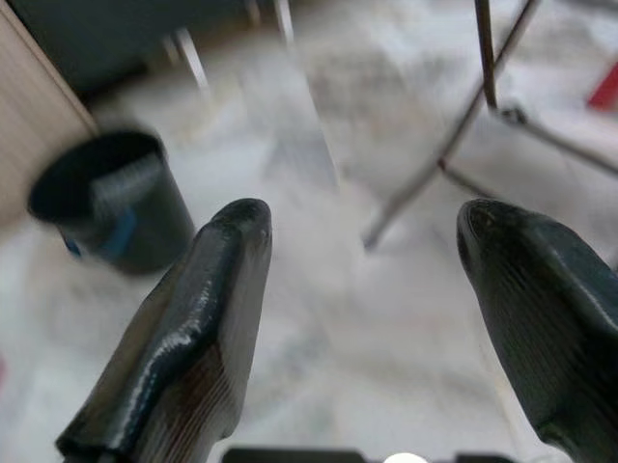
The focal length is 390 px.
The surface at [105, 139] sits 0.92 meters from the camera.
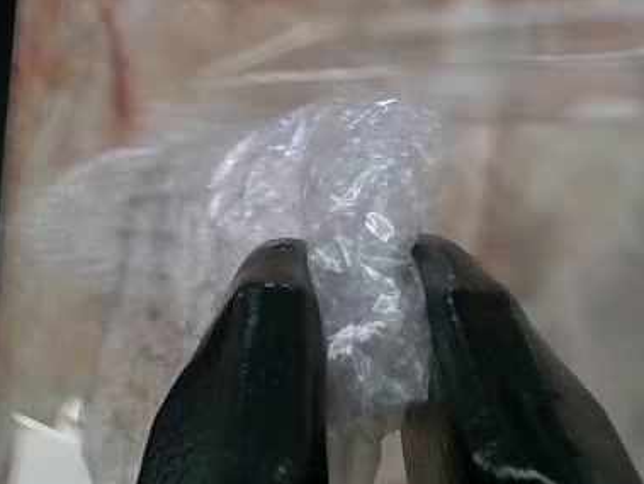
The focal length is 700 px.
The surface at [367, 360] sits 0.08 meters from the camera.
